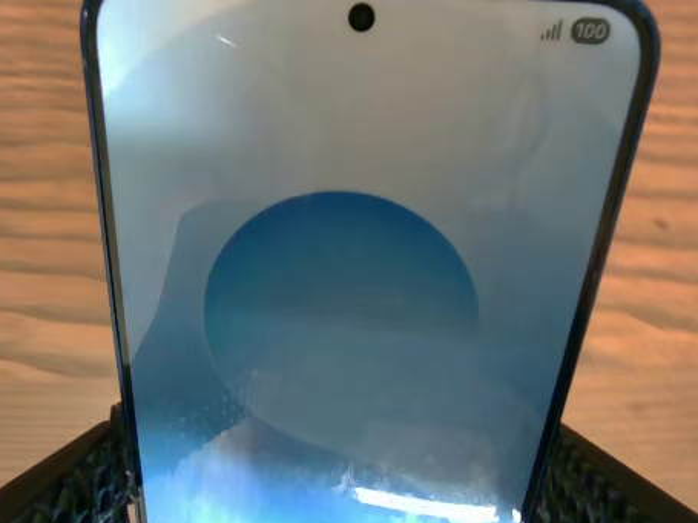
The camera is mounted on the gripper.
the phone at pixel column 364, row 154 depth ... 2.8 inches.
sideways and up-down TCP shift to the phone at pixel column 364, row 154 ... Right 0.2 inches; up 2.2 inches.
